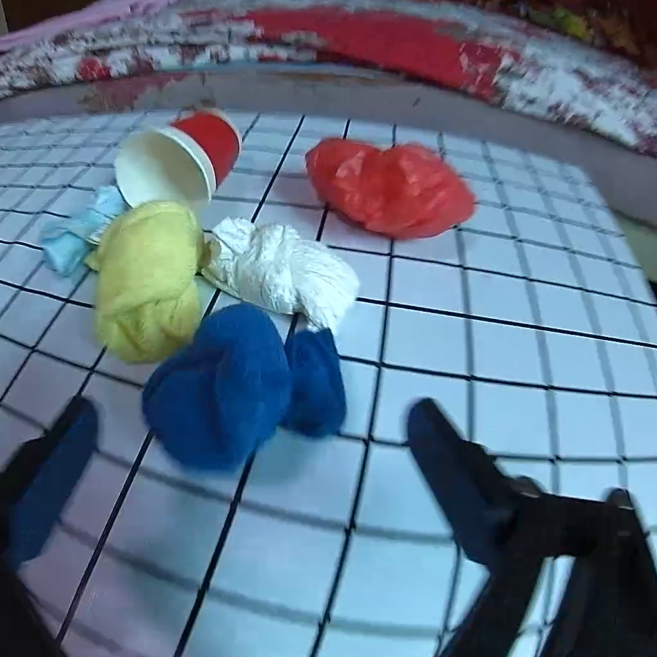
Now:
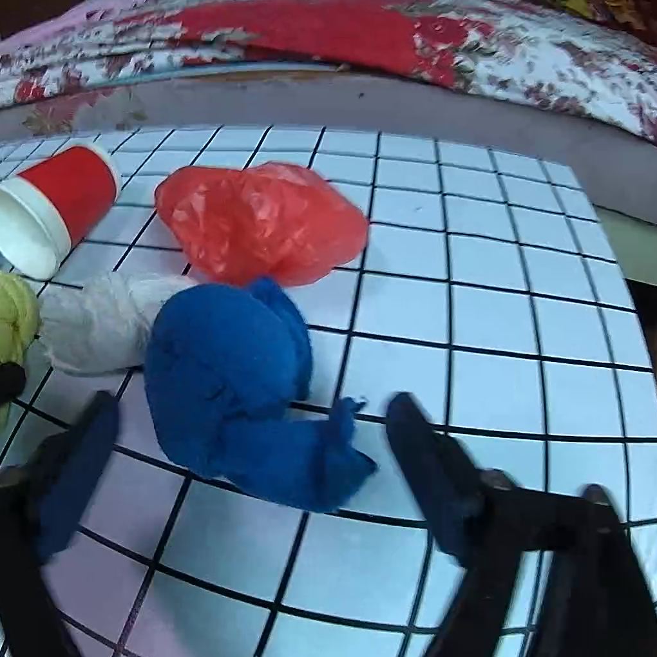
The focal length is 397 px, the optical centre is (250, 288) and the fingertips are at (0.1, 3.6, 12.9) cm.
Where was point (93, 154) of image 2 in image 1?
[221, 121]
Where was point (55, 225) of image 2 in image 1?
[209, 173]
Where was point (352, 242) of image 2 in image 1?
[467, 204]
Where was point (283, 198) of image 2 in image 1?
[425, 168]
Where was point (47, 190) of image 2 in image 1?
[200, 141]
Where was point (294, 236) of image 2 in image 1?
[437, 197]
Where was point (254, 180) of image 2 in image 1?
[407, 152]
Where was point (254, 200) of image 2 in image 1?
[407, 168]
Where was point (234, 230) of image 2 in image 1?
[388, 189]
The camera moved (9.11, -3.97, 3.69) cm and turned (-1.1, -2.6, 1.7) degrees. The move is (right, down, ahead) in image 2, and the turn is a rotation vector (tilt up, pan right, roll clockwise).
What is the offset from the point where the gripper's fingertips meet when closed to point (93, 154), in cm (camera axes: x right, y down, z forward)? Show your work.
Same point in image 1: (221, 121)
Lens distortion: too large to triangulate
Depth ≈ 23.8 cm
Right of the camera ≈ -10.4 cm
Down from the camera ≈ -9.0 cm
From the fingertips = (right, down, depth) - fingertips = (-10.4, -9.0, 23.8) - (0.1, 3.6, 12.9) = (-10.5, -12.6, 10.9) cm
Between the fingers? no
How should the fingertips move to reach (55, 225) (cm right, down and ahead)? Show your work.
Same point in image 1: (209, 173)
Lens distortion: too large to triangulate
Depth ≈ 19.9 cm
Right of the camera ≈ -10.8 cm
Down from the camera ≈ -3.5 cm
From the fingertips = (right, down, depth) - fingertips = (-10.8, -3.5, 19.9) - (0.1, 3.6, 12.9) = (-10.9, -7.1, 7.0) cm
Between the fingers? no
